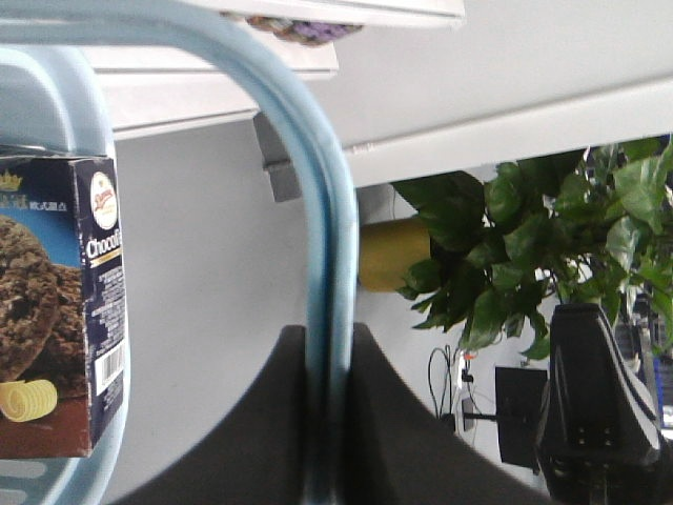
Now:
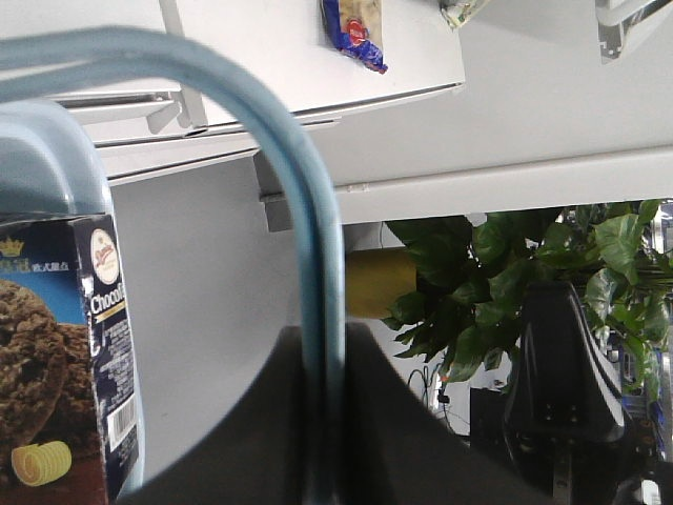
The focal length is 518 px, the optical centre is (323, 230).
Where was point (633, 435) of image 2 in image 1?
moved
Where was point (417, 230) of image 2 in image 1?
[428, 193]
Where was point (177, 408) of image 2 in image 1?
[184, 377]
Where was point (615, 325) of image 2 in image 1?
[641, 282]
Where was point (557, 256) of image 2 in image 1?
[575, 208]
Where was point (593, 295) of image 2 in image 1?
[615, 244]
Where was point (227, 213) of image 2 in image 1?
[229, 180]
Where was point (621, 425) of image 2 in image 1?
moved
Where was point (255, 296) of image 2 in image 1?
[262, 266]
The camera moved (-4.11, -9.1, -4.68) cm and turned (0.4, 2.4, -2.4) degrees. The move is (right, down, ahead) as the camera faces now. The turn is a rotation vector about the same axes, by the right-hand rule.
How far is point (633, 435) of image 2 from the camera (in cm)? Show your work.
Same point in image 1: it moved, so can't triangulate
Depth ~ 24.5 cm
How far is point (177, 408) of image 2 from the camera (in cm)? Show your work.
Same point in image 1: (184, 377)
Lens distortion: small
With the camera's turn undone = (184, 377) rotated by (-0.4, -2.4, 2.4) degrees = (154, 376)
Parallax in y = 376 - 408 = -32 px
Pixels from centre = 376 - 230 = 146 px
Depth = (focal length * move down - pixels from centre * move ahead) / parallax = (518 * (-9.1) - 146 * (-4.68)) / (-32) = (-4713.8 - (-683.28)) / (-32) = -4030.52 / (-32) = 126.0 cm
